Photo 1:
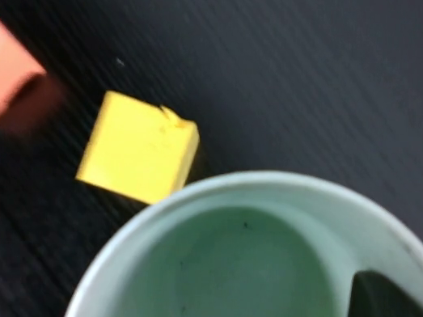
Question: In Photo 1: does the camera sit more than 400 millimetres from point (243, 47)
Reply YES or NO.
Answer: NO

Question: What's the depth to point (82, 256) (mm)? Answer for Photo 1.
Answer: About 232 millimetres.

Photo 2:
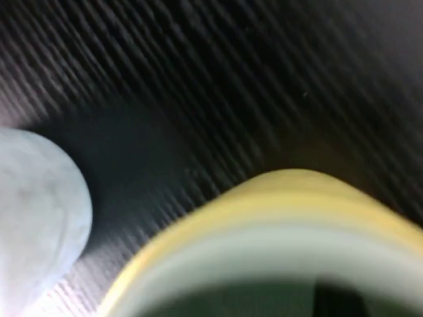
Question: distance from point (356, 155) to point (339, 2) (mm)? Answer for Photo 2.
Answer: They're about 53 millimetres apart.

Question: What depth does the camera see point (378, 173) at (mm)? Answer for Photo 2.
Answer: Roughly 175 millimetres.

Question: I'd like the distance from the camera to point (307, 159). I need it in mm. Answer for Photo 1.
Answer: I'd say 246 millimetres.

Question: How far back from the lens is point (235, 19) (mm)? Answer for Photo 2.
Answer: The camera is 177 millimetres from point (235, 19).

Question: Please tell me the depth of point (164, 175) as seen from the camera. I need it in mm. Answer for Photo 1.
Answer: Somewhere near 212 millimetres.

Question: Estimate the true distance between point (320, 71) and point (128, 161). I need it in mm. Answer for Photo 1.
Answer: It comes to 109 millimetres.

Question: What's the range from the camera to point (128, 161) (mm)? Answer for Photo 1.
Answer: It's 213 millimetres away.

